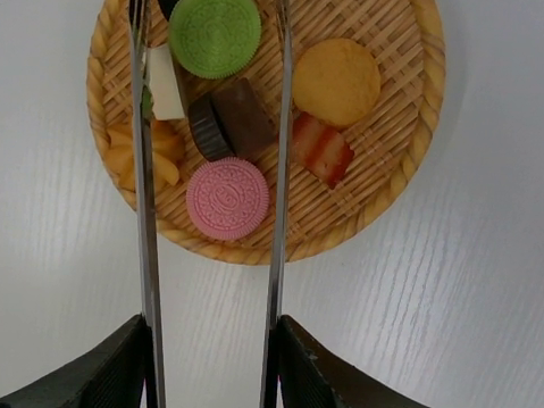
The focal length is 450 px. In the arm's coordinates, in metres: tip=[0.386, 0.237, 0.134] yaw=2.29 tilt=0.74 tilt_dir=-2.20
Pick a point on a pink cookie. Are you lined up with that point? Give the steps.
Pink cookie: pixel (226, 198)
Spot straight below the gripper: (250, 265)
Offset right in the picture: about -0.010 m
Offset up in the picture: about 0.038 m
Picture right, in the arm's axes = (cos(yaw), sin(yaw)) = (cos(2.29), sin(2.29)) = (-0.659, 0.752)
Picture up, in the arm's axes = (-sin(yaw), cos(yaw)) = (-0.752, -0.659)
Move = offset right * picture right + offset up * picture up = -0.010 * (-0.659, 0.752) + 0.038 * (-0.752, -0.659) = (-0.022, -0.033) m
Target = tip + move = (0.386, 0.237) + (-0.022, -0.033) = (0.364, 0.204) m
Distance to move = sqrt((-0.022)^2 + (-0.033)^2) = 0.040 m
Lined up (within 0.02 m)? 0.040 >= 0.02, so no
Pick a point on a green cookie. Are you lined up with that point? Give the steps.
Green cookie: pixel (216, 30)
Spot straight below the gripper: (250, 265)
Offset right in the picture: about -0.014 m
Offset up in the picture: about 0.117 m
Picture right, in the arm's axes = (cos(yaw), sin(yaw)) = (cos(2.29), sin(2.29)) = (-0.659, 0.752)
Picture up, in the arm's axes = (-sin(yaw), cos(yaw)) = (-0.752, -0.659)
Move = offset right * picture right + offset up * picture up = -0.014 * (-0.659, 0.752) + 0.117 * (-0.752, -0.659) = (-0.079, -0.088) m
Target = tip + move = (0.386, 0.237) + (-0.079, -0.088) = (0.307, 0.149) m
Distance to move = sqrt((-0.079)^2 + (-0.088)^2) = 0.118 m
Lined up (within 0.02 m)? 0.118 >= 0.02, so no
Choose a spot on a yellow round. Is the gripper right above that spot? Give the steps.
Yellow round: pixel (336, 81)
Spot straight below the gripper: (250, 265)
Offset right in the picture: about 0.043 m
Offset up in the picture: about 0.096 m
Picture right, in the arm's axes = (cos(yaw), sin(yaw)) = (cos(2.29), sin(2.29)) = (-0.659, 0.752)
Picture up, in the arm's axes = (-sin(yaw), cos(yaw)) = (-0.752, -0.659)
Move = offset right * picture right + offset up * picture up = 0.043 * (-0.659, 0.752) + 0.096 * (-0.752, -0.659) = (-0.101, -0.031) m
Target = tip + move = (0.386, 0.237) + (-0.101, -0.031) = (0.285, 0.206) m
Distance to move = sqrt((-0.101)^2 + (-0.031)^2) = 0.106 m
Lined up (within 0.02 m)? 0.106 >= 0.02, so no
